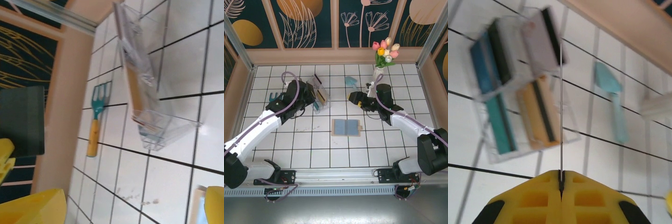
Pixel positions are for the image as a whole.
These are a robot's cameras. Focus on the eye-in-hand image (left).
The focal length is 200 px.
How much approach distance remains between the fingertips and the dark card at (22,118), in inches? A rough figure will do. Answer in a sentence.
The remaining forward travel before the fingers are even with the dark card at (22,118) is 6in.
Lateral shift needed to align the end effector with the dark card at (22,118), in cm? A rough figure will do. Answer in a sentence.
The left-right offset of the dark card at (22,118) with respect to the end effector is 13cm to the left.
